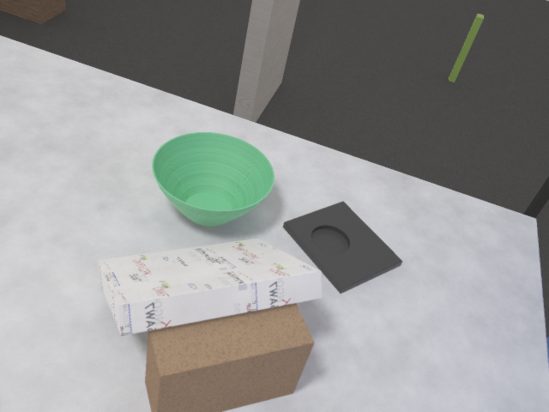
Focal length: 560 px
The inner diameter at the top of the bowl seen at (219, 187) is 12.6 cm.
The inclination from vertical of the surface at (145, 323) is 36 degrees.
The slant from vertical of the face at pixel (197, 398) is 0 degrees.
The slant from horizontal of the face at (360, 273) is 0 degrees.
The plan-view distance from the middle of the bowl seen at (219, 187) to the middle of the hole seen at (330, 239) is 14.0 cm.
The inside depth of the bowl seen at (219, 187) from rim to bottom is 5.8 cm.
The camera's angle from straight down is 49 degrees.
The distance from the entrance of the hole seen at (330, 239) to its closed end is 0.6 cm.
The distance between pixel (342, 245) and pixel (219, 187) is 15.6 cm.
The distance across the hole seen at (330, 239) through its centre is 4.4 cm.
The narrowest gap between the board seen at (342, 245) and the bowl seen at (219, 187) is 4.3 cm.
